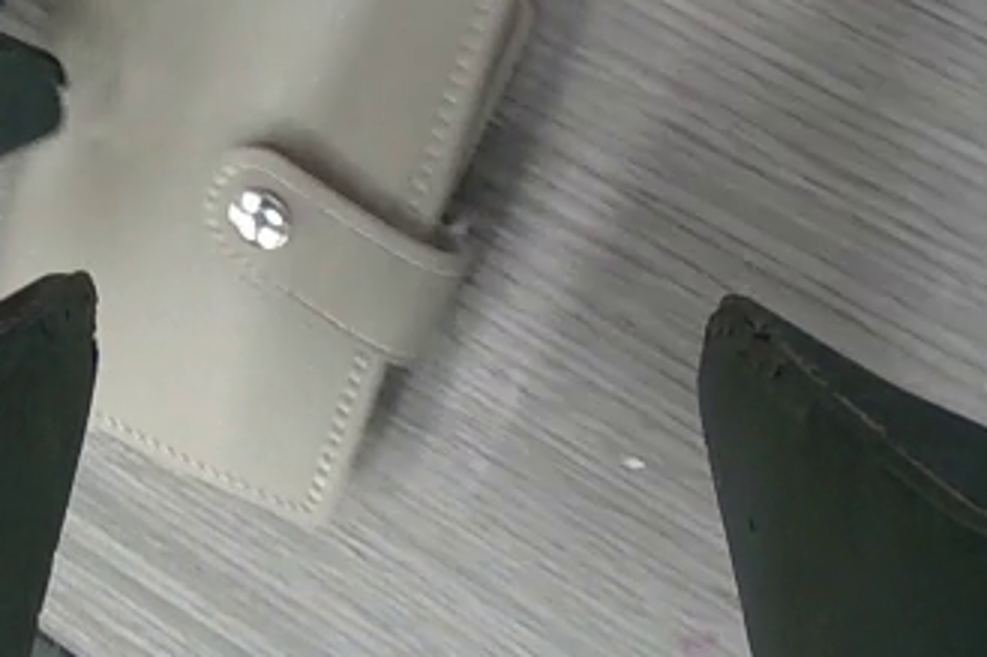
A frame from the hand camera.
1. What is the forward (approach-axis) distance from the jaw tips to the card holder at pixel (283, 49)?
a) 10.0 centimetres
b) 7.1 centimetres
c) 14.2 centimetres
d) 5.0 centimetres
d) 5.0 centimetres
2. Relative to my fingertips, how far to the side is the card holder at pixel (283, 49)? (in centimetres)
Left 1.7 centimetres.
